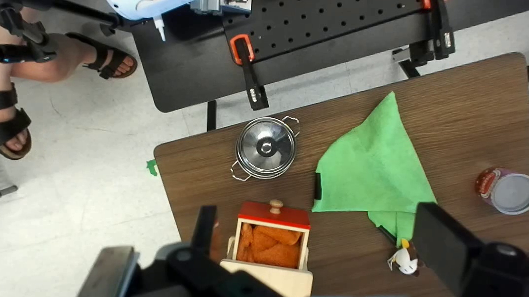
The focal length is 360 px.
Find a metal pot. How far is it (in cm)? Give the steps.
Location: (266, 142)
Edges: (235, 148), (296, 148)
Apparent size = 296 - 235 = 61 px
Physical size ≈ 10.3 cm
Depth = focal length × physical size / apparent size = 360 × 10.3 / 61 = 60.8 cm
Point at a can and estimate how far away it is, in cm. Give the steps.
Location: (507, 189)
Edges: (495, 207), (518, 173)
Apparent size = √((518 - 495)² + (207 - 173)²) = 41 px
Physical size ≈ 6.0 cm
Depth = focal length × physical size / apparent size = 360 × 6.0 / 41 = 52.7 cm
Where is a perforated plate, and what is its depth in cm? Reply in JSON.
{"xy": [286, 25], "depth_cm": 56.4}
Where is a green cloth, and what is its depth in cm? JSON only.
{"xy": [373, 180], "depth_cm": 60.3}
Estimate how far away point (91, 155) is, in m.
1.510
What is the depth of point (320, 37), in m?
0.563
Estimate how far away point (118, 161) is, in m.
1.506
